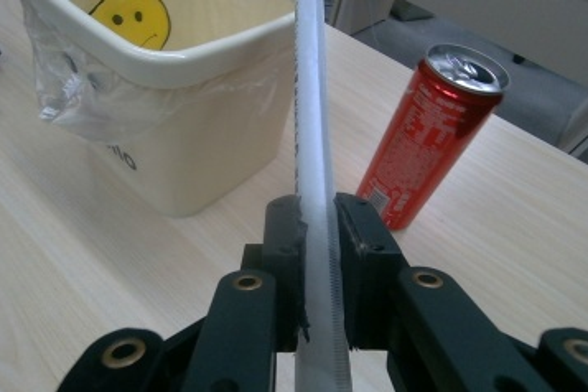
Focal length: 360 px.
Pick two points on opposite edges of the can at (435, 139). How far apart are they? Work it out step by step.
Real size ~ 5.3 cm
Edges: (396, 111), (458, 157)
Apparent size = sqrt((458 - 396)**2 + (157 - 111)**2) = 77 px
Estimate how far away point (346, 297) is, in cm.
8.2
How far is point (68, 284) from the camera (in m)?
0.244
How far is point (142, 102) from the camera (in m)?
0.193
